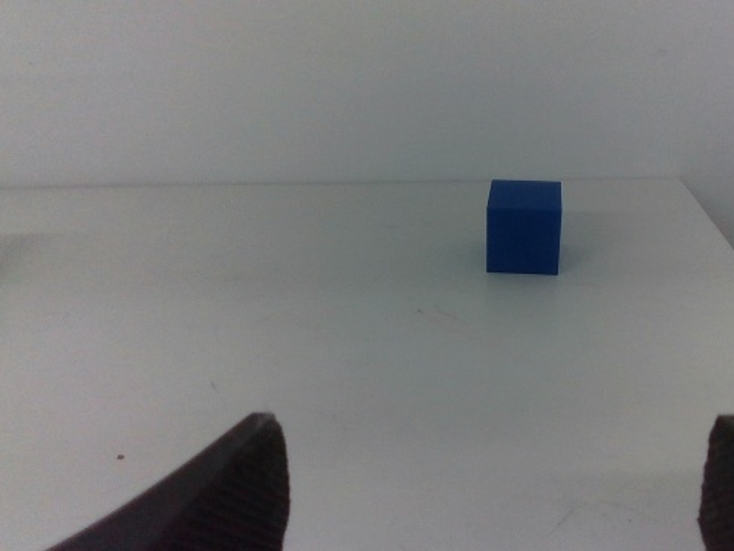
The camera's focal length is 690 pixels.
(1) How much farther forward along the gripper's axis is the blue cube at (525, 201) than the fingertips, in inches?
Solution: 14.2
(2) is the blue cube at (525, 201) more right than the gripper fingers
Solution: yep
